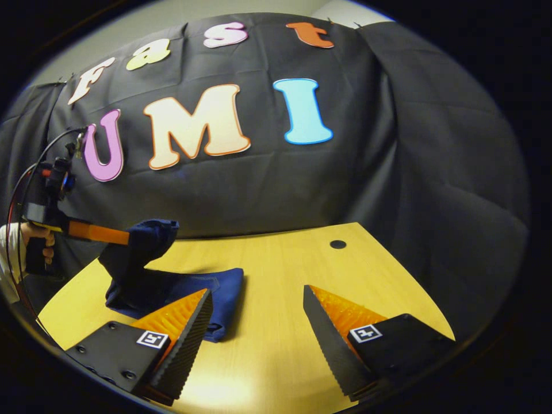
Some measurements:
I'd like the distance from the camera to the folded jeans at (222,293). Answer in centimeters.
38.4
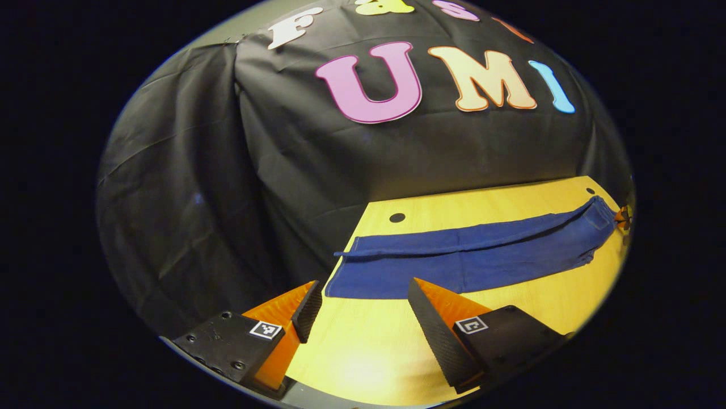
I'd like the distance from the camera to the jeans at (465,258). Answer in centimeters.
33.2
